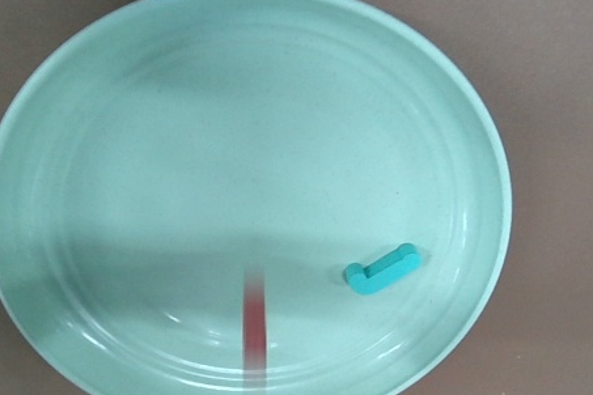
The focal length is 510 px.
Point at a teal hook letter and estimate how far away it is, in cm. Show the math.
Position in the image: (384, 270)
Endpoints: (347, 284), (422, 255)
Span in the image = sqrt((422 - 347)^2 + (284 - 255)^2) = 80 px
Real span: about 3.4 cm
Depth = focal length * real span / span in the image = 510 * 3.4 / 80 = 21.7 cm
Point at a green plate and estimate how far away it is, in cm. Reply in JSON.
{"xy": [240, 101], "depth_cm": 18.2}
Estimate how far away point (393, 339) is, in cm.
23.9
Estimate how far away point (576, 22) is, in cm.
18.3
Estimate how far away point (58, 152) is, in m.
0.179
